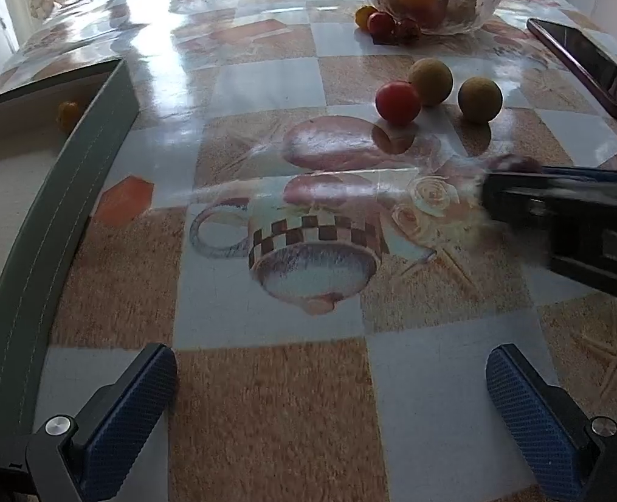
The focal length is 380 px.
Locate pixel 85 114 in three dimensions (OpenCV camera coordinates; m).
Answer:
(-0.101, -0.060, 0.139)

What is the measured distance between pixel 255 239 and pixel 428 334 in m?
0.072

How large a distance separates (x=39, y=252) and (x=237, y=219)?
81 millimetres

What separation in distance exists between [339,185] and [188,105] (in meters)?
0.109

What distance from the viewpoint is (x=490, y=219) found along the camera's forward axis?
14.2 centimetres

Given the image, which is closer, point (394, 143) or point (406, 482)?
point (406, 482)

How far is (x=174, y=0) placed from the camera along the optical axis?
1.076 ft

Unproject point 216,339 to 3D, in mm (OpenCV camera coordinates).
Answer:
(-31, 29, 119)

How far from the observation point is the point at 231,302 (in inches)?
4.98

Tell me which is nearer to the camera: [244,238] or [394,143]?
[244,238]

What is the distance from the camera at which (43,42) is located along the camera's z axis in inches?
12.59

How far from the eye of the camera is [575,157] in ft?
0.539

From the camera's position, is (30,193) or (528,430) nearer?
(528,430)

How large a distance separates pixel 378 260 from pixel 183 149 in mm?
110

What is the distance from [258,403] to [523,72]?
0.884 ft

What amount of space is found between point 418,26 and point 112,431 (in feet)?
0.945

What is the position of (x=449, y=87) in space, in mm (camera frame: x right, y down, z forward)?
(74, -87, 176)

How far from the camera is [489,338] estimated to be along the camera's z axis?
0.374 ft

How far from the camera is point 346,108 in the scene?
0.188m

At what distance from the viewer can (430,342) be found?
4.52 inches

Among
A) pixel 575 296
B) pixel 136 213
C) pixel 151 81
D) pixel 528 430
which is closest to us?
pixel 528 430

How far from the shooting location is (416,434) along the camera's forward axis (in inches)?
3.88

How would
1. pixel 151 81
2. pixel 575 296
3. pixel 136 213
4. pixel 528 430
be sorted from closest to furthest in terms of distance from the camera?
pixel 528 430
pixel 575 296
pixel 136 213
pixel 151 81
